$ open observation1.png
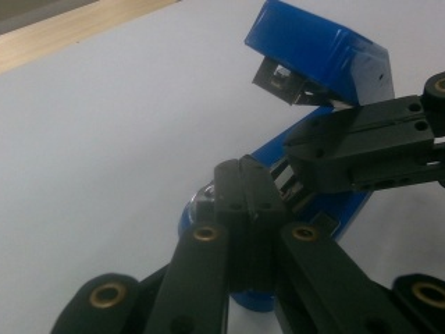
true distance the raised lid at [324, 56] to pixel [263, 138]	0.093 metres
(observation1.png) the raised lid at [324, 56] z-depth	0.088 metres
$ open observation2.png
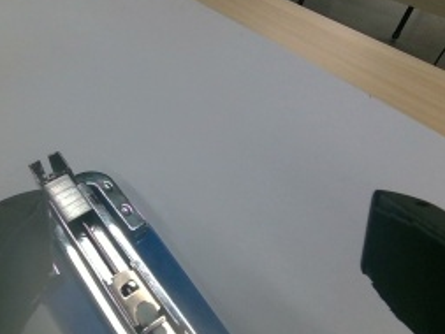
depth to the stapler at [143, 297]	0.133 metres
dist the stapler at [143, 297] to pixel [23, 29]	0.277 metres
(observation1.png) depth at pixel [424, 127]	0.088 metres
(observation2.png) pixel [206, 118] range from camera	0.245 metres
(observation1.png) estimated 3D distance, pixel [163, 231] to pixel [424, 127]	0.107 metres
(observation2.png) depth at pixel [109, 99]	0.253 metres
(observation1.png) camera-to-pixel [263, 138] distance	0.179 metres
